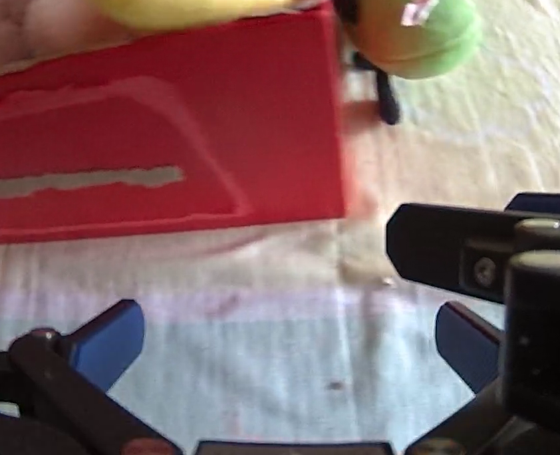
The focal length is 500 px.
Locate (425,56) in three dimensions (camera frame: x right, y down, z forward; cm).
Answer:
(6.4, -7.4, 20.1)

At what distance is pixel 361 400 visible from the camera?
20.2 centimetres

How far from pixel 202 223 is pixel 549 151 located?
0.19 m

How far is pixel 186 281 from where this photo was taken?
0.782 feet

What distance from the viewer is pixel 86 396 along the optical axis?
75mm

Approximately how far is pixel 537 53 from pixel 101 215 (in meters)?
0.27

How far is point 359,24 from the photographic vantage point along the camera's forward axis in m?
0.21

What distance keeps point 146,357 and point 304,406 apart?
0.255 ft

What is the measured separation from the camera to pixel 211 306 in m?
0.23

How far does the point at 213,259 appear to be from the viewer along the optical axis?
241 millimetres

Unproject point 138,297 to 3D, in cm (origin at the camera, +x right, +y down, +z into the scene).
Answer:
(-7.1, 3.6, 23.9)

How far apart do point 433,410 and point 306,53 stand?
0.15m

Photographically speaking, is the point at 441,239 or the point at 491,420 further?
the point at 441,239

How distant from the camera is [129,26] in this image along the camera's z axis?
0.425 feet

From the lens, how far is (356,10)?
21.0 centimetres

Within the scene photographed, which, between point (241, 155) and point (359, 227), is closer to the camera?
point (241, 155)

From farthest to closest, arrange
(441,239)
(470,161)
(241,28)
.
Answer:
1. (470,161)
2. (241,28)
3. (441,239)

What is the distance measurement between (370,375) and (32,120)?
17.1 centimetres

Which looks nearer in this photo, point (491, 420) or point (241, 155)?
point (491, 420)

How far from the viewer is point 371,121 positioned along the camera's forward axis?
26.4 centimetres

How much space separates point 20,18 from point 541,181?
0.898 feet

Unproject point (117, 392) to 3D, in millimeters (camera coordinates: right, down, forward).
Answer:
(-78, 80, 219)

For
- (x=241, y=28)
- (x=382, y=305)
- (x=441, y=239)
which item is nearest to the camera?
(x=441, y=239)
